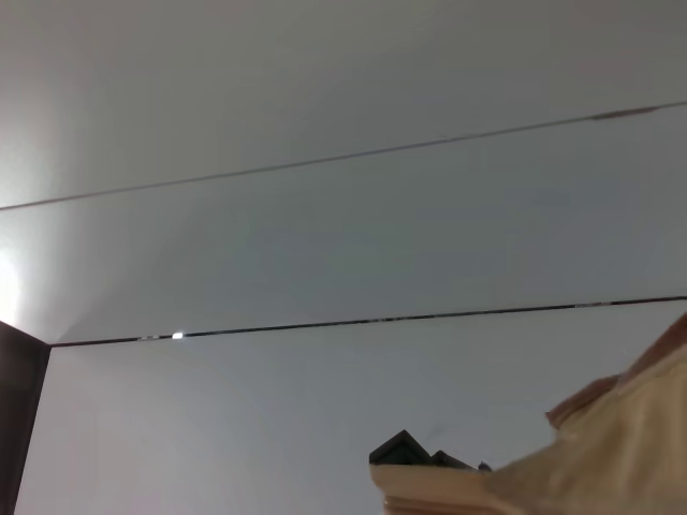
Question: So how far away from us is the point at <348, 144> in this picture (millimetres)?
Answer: 602 millimetres

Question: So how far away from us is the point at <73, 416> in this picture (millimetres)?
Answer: 1061 millimetres

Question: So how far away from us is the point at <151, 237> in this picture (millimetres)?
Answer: 775 millimetres

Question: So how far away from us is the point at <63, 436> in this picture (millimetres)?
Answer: 1052 millimetres

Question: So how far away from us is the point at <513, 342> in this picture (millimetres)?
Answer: 907 millimetres

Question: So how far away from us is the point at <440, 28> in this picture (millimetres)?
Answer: 477 millimetres

